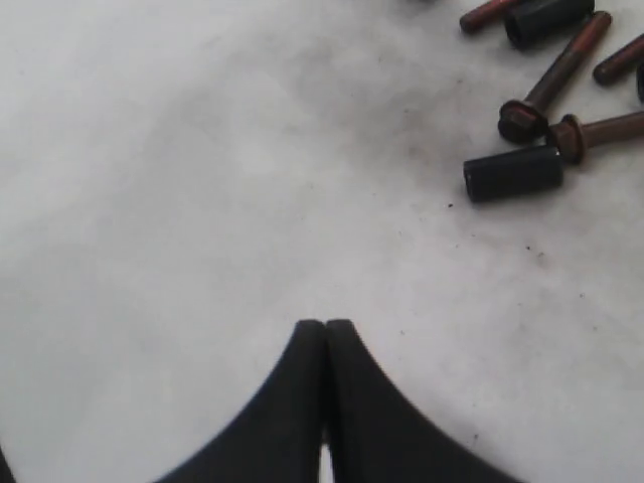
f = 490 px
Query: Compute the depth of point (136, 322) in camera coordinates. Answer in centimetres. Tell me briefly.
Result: Point (136, 322) sits 22.5 centimetres from the camera.
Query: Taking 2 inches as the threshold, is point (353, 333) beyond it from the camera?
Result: Yep
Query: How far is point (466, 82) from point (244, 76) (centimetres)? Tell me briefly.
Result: The actual distance between point (466, 82) and point (244, 76) is close to 12.0 centimetres.
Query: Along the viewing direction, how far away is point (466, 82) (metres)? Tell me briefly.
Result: The camera sees point (466, 82) at a depth of 0.234 metres.
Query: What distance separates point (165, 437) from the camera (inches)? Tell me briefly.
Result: From the viewpoint of this photo, point (165, 437) is 7.8 inches away.
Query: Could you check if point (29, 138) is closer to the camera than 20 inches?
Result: Yep
